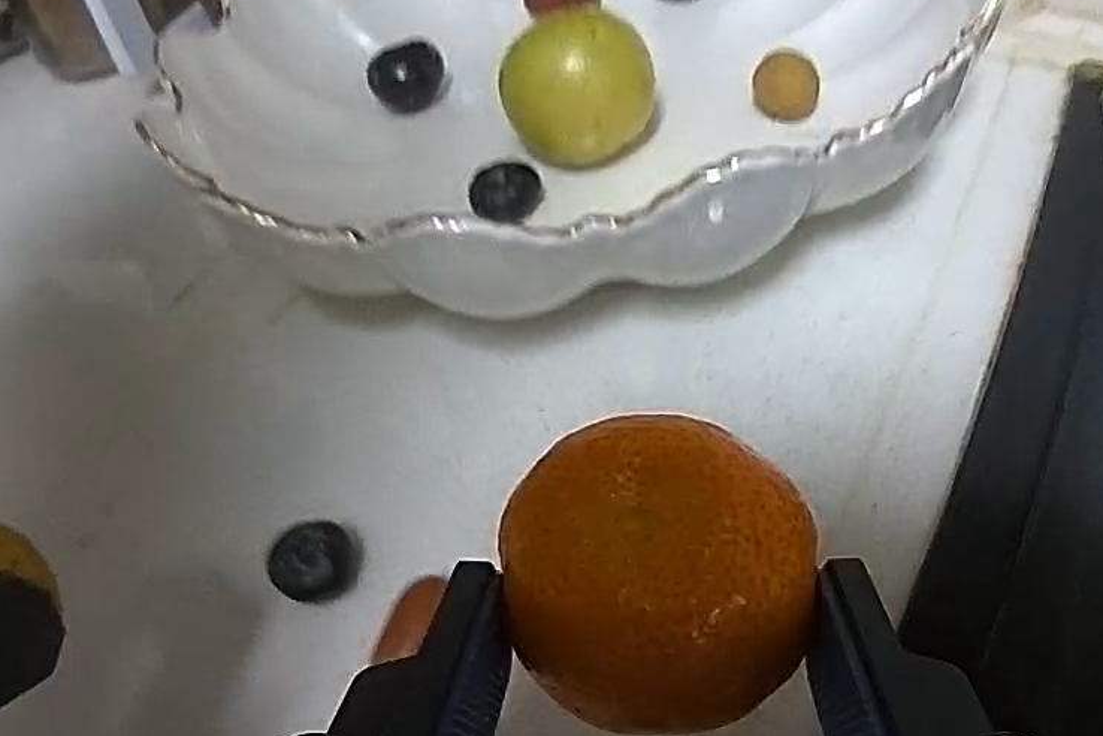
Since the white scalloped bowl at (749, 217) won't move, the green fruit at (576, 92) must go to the right in the image to meet it.
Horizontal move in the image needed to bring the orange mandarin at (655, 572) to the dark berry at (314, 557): left.
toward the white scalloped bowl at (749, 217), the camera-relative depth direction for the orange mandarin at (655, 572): farther
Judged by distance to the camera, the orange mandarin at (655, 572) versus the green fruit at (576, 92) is closer.
